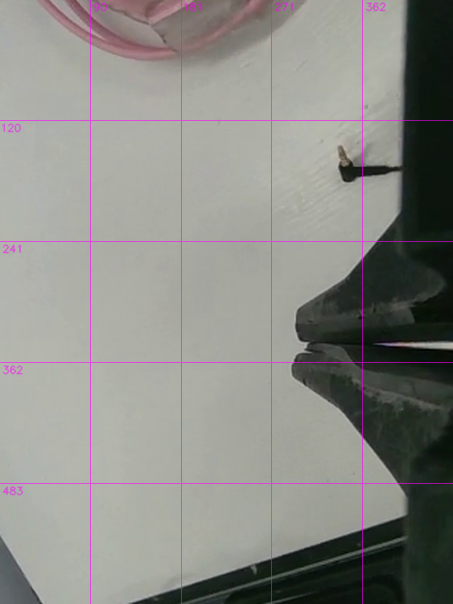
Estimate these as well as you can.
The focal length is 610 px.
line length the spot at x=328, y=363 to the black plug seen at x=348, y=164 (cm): 21.8
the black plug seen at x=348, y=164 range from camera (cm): 31.6
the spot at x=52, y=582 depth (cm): 52.7
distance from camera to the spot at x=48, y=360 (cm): 45.6
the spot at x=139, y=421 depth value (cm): 42.8
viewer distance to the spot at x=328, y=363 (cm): 11.9
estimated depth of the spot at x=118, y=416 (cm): 43.7
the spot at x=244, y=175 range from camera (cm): 34.5
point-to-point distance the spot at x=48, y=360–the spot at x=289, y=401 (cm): 19.5
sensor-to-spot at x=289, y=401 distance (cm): 36.7
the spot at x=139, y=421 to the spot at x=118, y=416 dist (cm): 1.9
